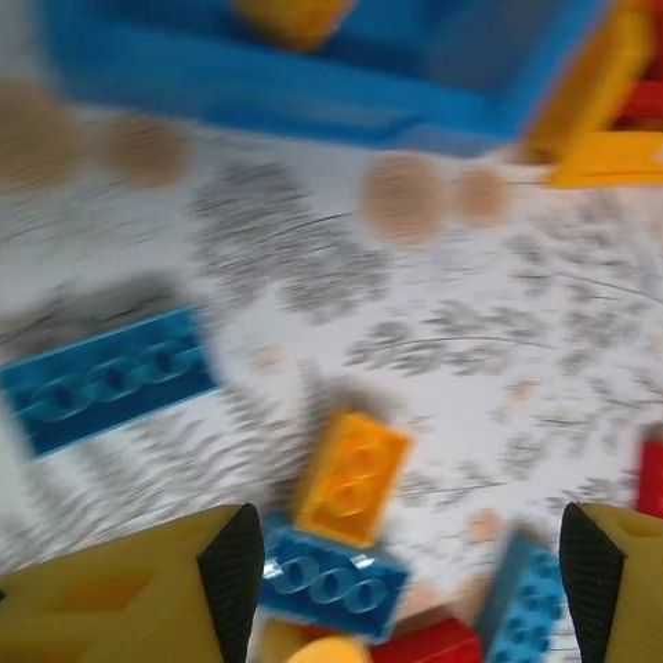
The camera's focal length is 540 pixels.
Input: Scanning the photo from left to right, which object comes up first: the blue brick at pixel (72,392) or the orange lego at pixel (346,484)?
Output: The blue brick.
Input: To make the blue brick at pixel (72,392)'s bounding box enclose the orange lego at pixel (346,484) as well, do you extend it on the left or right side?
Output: Right.
